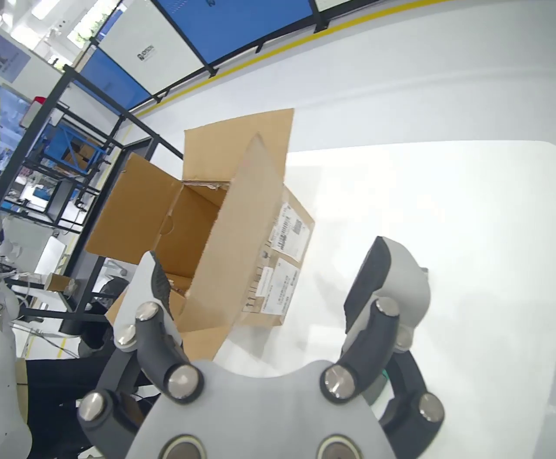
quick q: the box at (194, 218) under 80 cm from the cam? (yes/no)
yes

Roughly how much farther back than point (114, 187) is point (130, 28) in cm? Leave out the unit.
172.8

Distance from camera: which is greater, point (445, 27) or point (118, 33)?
point (118, 33)

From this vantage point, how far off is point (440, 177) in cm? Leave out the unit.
36.2

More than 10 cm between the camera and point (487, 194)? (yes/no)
yes

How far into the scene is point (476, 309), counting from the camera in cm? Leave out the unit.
28.4

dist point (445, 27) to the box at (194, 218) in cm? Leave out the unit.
195.2

